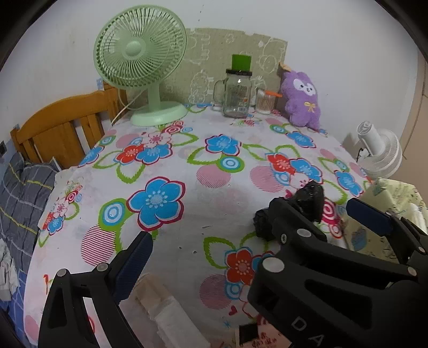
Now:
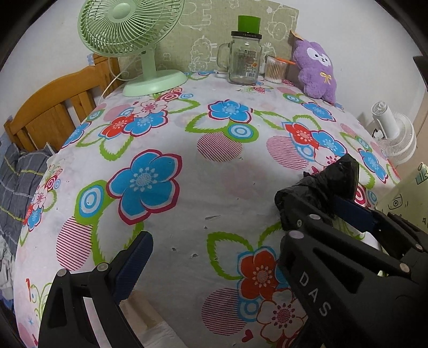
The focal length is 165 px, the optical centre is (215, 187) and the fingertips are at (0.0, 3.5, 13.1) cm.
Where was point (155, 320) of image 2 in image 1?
[165, 294]
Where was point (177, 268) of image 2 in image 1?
[182, 260]
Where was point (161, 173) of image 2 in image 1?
[170, 195]
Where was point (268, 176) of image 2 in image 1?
[249, 198]
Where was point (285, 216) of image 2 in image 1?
[259, 226]
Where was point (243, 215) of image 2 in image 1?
[229, 225]
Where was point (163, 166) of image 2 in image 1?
[171, 190]
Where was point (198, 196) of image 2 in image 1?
[197, 212]
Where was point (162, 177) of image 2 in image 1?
[170, 198]
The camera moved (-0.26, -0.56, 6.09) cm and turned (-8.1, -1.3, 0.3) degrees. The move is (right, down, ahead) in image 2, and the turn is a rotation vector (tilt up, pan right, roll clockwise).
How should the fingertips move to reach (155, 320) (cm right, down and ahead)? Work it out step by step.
Same point in image 1: (165, 294)
Lens distortion: too large to triangulate
Estimated depth ≈ 7.5 cm
Right of the camera ≈ -3.9 cm
Down from the camera ≈ 8.5 cm
From the fingertips = (right, down, depth) − fingertips = (-3.9, 8.5, 7.5) − (0.0, 3.5, 13.1) = (-3.9, 5.0, -5.6) cm
Between the fingers? no
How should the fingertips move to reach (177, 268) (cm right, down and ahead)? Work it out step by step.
Same point in image 1: (182, 260)
Lens distortion: significant, but it mostly cancels in the depth
Without the rotation = (182, 260) rotated by (8.1, 1.3, -0.3) degrees = (188, 233)
Parallax in y = 233 − 268 = -35 px
Pixels from centre = 233 − 187 = 46 px
Depth = (focal length × move down − pixels from centre × move ahead) ÷ parallax = (165 × (-0.56) − 46 × 6.09) ÷ (-35) = (-92.4 − 280.14) ÷ (-35) = -372.54 ÷ (-35) = 10.6 cm
Right of the camera ≈ -2.7 cm
Down from the camera ≈ 5.8 cm
From the fingertips = (right, down, depth) − fingertips = (-2.7, 5.8, 10.6) − (0.0, 3.5, 13.1) = (-2.7, 2.3, -2.5) cm
Between the fingers? maybe
